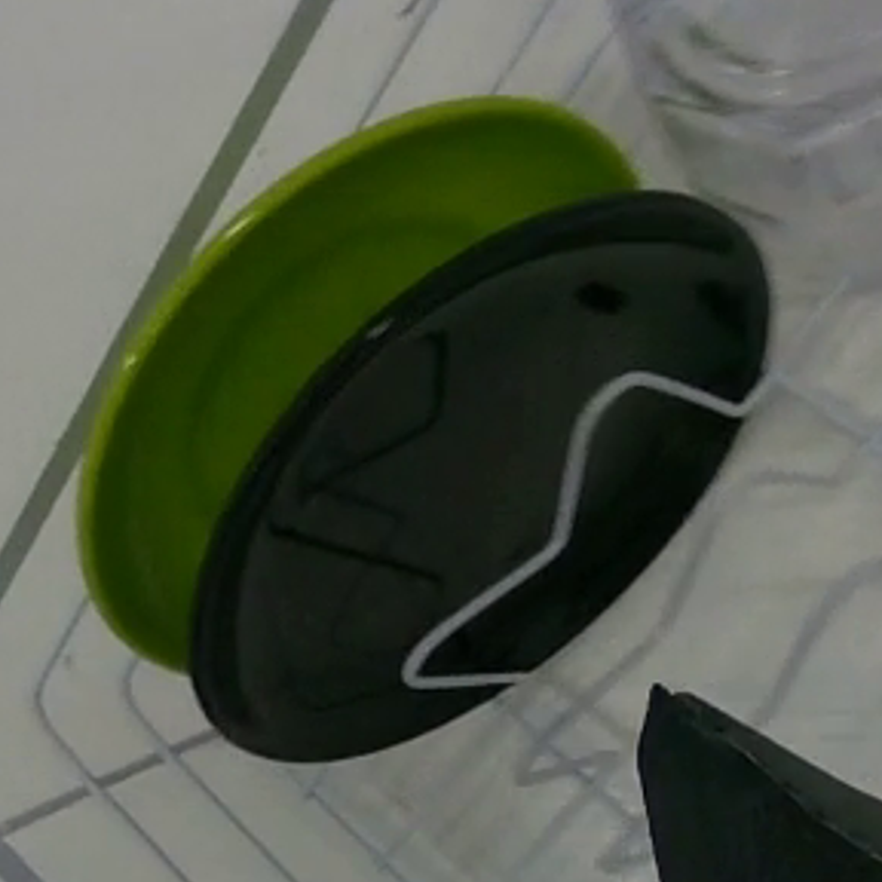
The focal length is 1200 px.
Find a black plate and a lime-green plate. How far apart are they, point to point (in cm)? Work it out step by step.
Black plate: at (399, 491), depth ≈ 22.0 cm
Lime-green plate: at (384, 206), depth ≈ 21.6 cm
Offset across the image ≈ 5.2 cm
Depth offset = 22.0 - 21.6 = 0.4 cm
Total distance = √(offset across the image² + depth offset²) = √(5.2² + 0.4²) = 5.2 cm
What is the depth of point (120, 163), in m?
0.386
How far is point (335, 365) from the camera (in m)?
0.196
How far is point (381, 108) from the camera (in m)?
0.341
